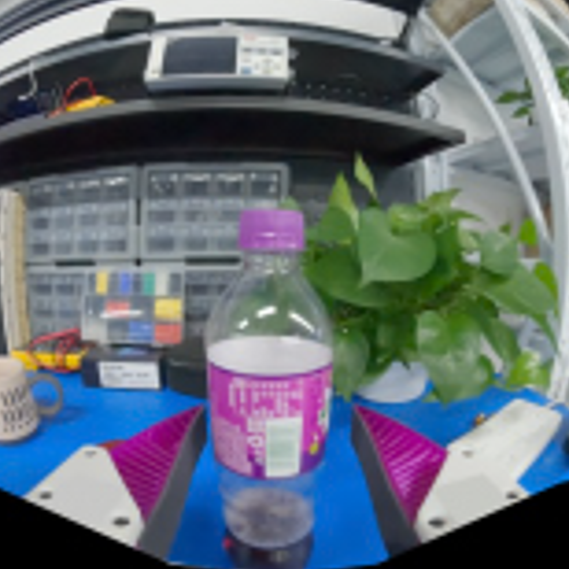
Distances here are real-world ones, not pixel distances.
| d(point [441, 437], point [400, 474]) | 310 mm. |
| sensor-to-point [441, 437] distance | 332 mm. |
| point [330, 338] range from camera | 143 mm. |
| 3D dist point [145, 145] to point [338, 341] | 593 mm. |
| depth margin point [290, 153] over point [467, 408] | 330 mm. |
